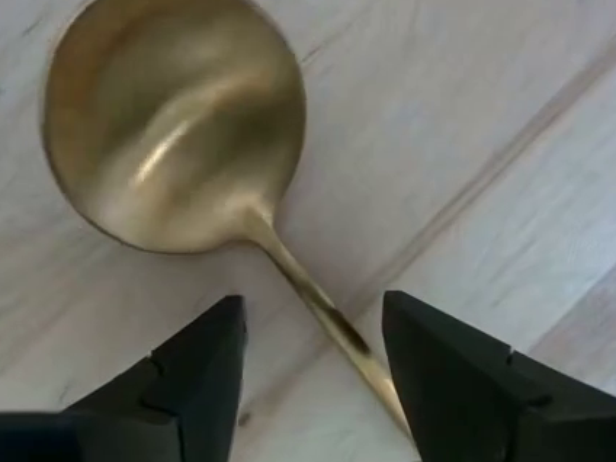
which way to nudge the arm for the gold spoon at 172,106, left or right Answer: Left for the gold spoon at 172,106.
